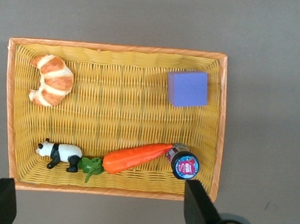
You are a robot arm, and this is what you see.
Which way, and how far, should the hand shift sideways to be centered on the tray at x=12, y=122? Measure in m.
0.186 left

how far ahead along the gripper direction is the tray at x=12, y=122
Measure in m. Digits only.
0.365

